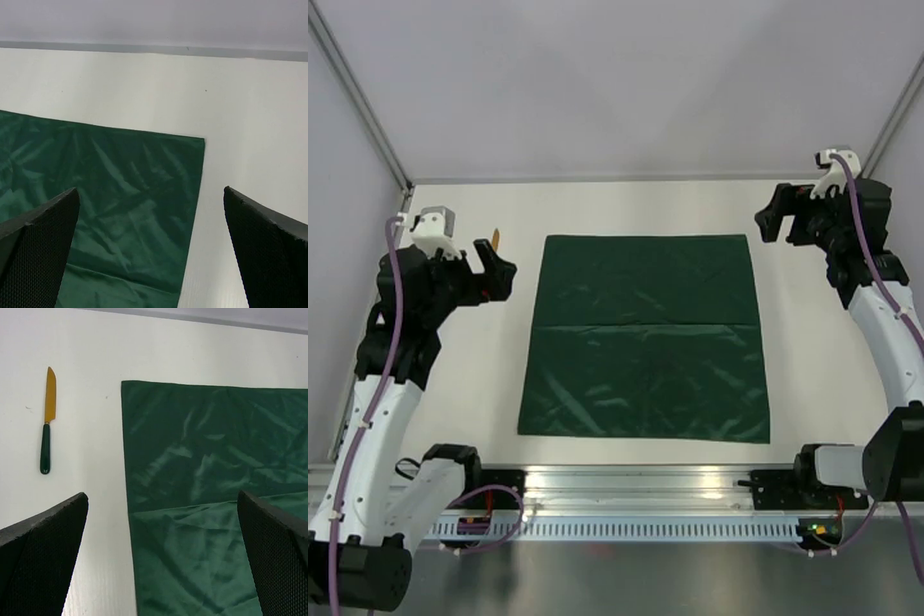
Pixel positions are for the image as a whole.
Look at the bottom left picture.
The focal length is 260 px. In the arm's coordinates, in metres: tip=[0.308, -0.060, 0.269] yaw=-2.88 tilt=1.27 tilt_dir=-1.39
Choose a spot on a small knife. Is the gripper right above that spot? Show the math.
Small knife: pixel (47, 421)
Spot straight below the gripper: (119, 535)
Offset right in the picture ≈ -0.126 m
Offset up in the picture ≈ 0.176 m
Picture right, in the arm's axes = (cos(yaw), sin(yaw)) = (cos(-2.88), sin(-2.88)) = (-0.966, -0.259)
Picture up, in the arm's axes = (-sin(yaw), cos(yaw)) = (0.259, -0.966)
Move = offset right × picture right + offset up × picture up = -0.126 × (-0.966, -0.259) + 0.176 × (0.259, -0.966) = (0.167, -0.137) m
New position = tip + move = (0.308, -0.060) + (0.167, -0.137) = (0.475, -0.197) m
Distance to move = √(0.167² + (-0.137)²) = 0.216 m
Lined up (within 0.02 m)? 0.216 ≥ 0.02, so no
